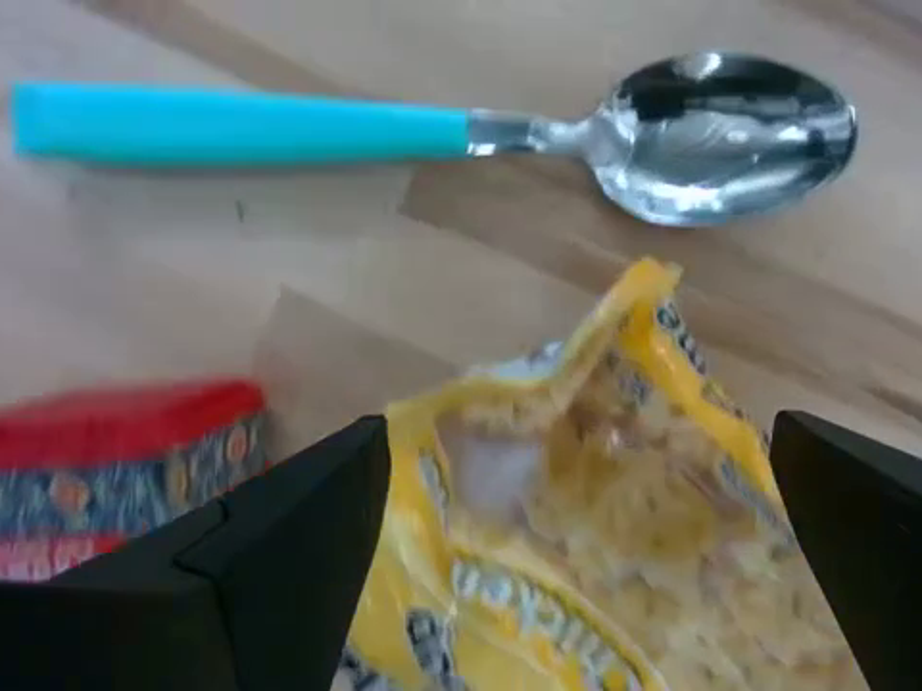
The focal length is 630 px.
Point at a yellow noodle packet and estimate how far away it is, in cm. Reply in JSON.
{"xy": [598, 488], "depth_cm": 12.4}
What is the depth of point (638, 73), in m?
0.14
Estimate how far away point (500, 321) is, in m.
0.16
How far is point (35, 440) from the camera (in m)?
0.12
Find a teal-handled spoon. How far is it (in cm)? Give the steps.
Pixel: (485, 131)
Opposite edges: (139, 165), (856, 131)
Size in pixels = √((856 - 139)² + (165 - 131)²) = 718 px
Physical size ≈ 17.3 cm
Distance from the camera = focal length · physical size / size in pixels = 630 · 17.3 / 718 = 15.2 cm
